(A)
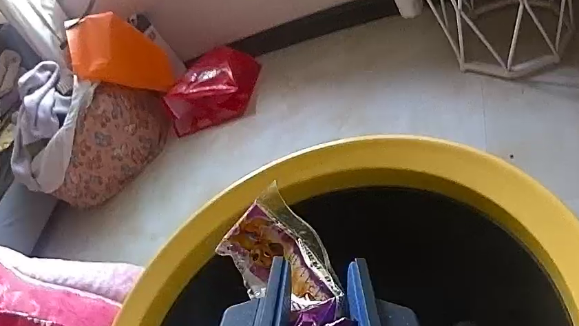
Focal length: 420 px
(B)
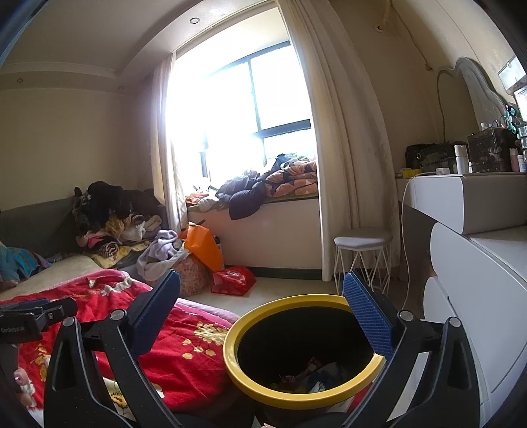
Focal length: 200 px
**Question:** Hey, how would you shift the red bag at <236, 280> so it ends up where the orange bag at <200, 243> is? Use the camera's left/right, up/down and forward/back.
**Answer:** Left 30.7cm, up 28.3cm, forward 6.1cm

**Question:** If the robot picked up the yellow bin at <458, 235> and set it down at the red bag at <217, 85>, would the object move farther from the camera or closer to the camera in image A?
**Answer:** Farther

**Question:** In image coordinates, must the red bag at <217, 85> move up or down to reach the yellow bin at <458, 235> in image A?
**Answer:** Down

